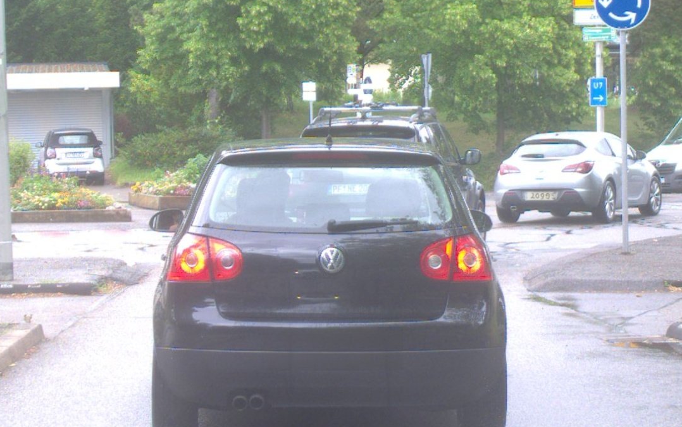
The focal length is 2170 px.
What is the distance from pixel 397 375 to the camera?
979cm

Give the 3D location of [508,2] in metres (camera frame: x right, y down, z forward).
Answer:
(4.81, -6.00, 62.04)

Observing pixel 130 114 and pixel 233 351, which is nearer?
pixel 233 351

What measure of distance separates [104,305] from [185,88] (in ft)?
164

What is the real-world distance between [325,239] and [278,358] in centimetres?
58

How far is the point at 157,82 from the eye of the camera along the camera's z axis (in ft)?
234

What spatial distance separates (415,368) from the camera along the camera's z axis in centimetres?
983

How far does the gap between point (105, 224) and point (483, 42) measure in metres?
29.5

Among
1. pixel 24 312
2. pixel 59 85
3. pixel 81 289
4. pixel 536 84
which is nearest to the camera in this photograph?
pixel 24 312

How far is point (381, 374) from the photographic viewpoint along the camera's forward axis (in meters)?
9.75

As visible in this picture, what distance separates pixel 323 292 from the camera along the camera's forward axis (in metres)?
9.82

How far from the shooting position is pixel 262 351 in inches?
387

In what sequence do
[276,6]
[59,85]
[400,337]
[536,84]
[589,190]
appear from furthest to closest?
[59,85]
[536,84]
[276,6]
[589,190]
[400,337]

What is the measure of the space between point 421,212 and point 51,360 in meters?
4.58

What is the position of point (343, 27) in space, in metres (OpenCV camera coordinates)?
(0.07, -4.85, 56.78)

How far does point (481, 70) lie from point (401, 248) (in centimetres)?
5073

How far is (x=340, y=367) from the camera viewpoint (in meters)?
9.81

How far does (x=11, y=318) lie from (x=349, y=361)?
8.06 metres

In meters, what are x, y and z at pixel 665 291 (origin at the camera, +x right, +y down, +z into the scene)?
(2.93, 0.70, 19.66)

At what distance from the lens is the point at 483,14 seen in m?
59.8

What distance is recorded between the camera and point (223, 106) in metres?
67.5

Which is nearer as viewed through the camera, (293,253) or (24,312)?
(293,253)

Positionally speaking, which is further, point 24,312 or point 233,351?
point 24,312
